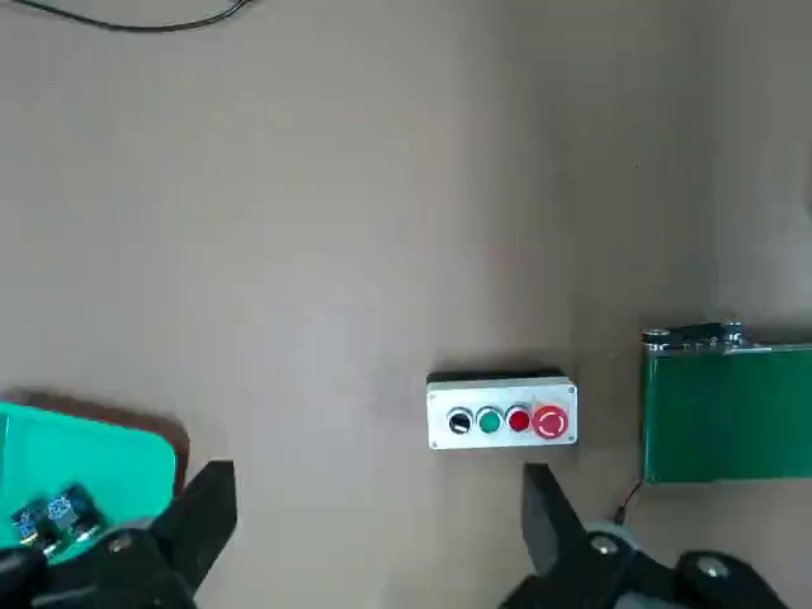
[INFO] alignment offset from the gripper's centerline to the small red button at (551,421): 160 mm to the right, 120 mm down
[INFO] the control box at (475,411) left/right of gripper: right
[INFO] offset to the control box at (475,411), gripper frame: 78 mm to the right, 114 mm down, 393 mm forward
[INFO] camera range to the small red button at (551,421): 545 mm
